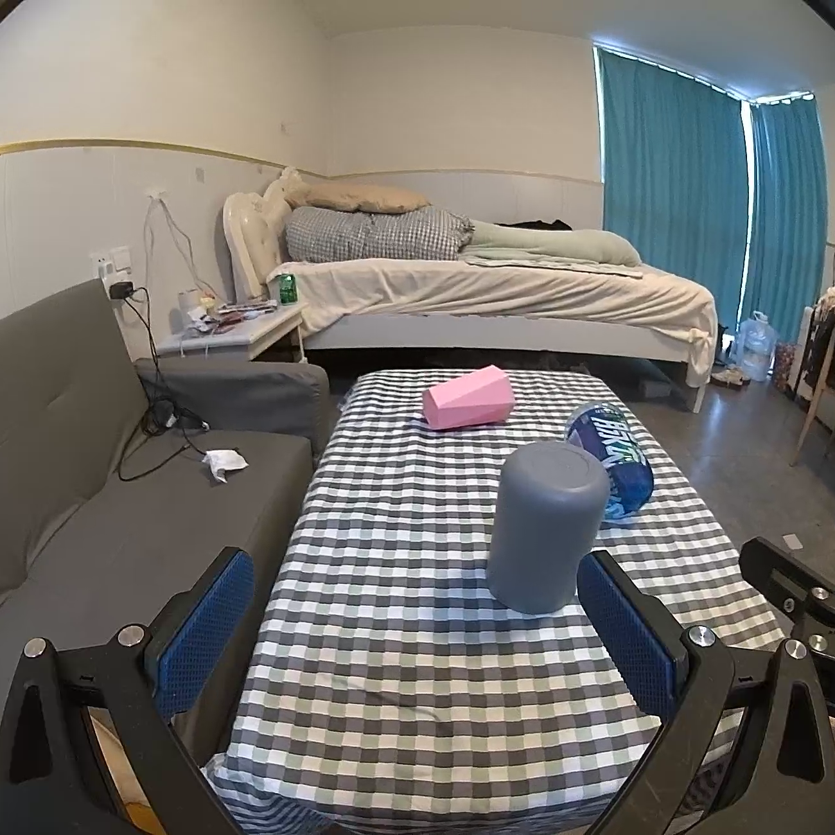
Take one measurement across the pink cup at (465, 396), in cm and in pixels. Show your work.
Physical span ≈ 6.0 cm
Opposite edges: (458, 377), (476, 425)
Span in pixels = sqrt((476 - 458)^2 + (425 - 377)^2) = 51 px
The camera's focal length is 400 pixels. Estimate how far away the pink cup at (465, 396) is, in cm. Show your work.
Depth = focal length * physical span / span in pixels = 400 * 6.0 / 51 = 47.1 cm
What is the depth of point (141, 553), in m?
0.540
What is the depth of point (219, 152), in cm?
120.0
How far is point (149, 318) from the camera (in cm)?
103.4
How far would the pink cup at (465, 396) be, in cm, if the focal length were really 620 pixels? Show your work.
Depth = focal length * physical span / span in pixels = 620 * 6.0 / 51 = 72.9 cm
